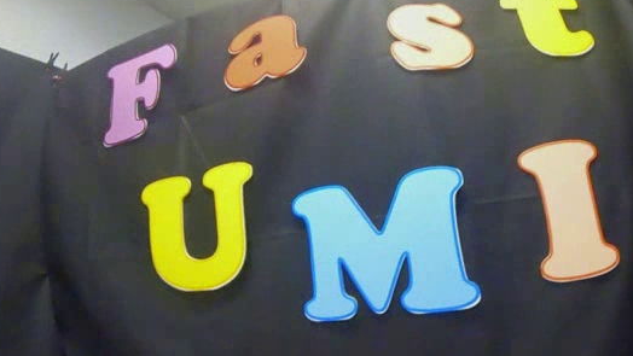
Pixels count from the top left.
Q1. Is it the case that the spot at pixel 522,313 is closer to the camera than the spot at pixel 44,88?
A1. yep

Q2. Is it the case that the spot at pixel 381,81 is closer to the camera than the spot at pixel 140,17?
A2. yep

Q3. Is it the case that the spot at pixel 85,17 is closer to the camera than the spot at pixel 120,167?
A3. nope

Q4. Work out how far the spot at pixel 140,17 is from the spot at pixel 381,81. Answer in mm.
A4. 1975

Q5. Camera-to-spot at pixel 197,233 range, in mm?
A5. 869

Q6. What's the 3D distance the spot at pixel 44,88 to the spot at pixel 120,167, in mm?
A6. 599

